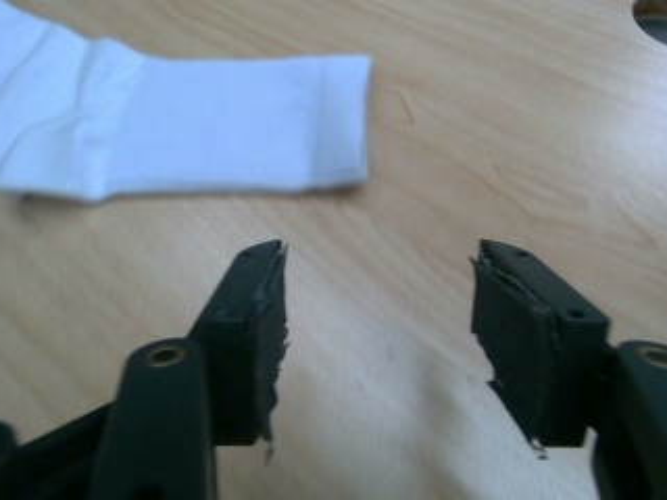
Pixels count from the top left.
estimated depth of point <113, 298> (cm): 15.5
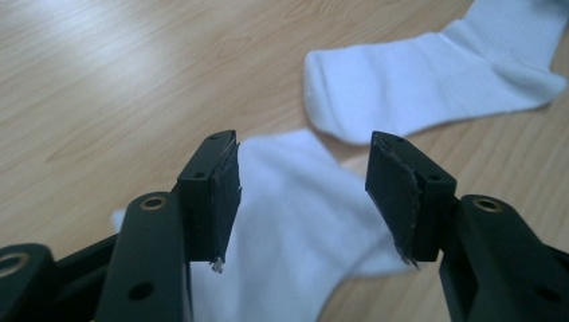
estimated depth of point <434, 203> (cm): 7.8
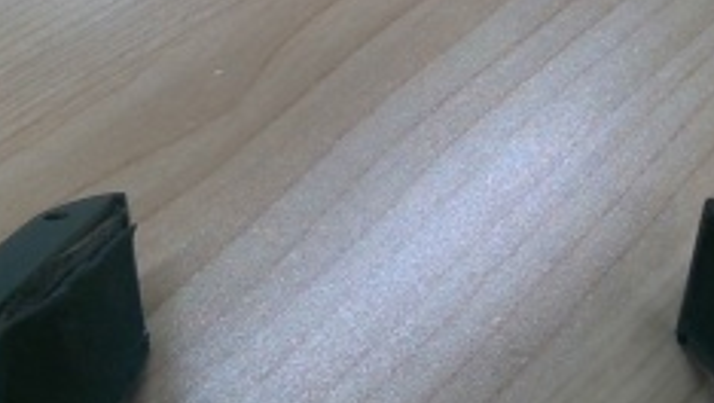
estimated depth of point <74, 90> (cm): 12.2
